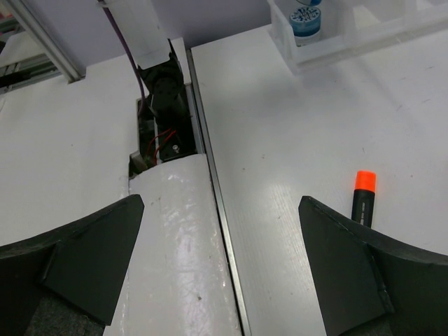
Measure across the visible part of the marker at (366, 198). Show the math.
Physical size ~ 2.6 cm
Opposite edges: (354, 197), (374, 199)
Size in the image = sqrt((374 - 354)**2 + (199 - 197)**2) = 20 px
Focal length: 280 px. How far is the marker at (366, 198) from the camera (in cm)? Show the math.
Distance from the camera = focal length * physical size / size in the image = 280 * 2.6 / 20 = 36.4 cm
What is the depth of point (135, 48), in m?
0.40
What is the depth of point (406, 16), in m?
0.53
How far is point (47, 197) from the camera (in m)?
0.52
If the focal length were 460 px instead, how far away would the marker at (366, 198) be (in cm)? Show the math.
Distance from the camera = focal length * physical size / size in the image = 460 * 2.6 / 20 = 59.8 cm
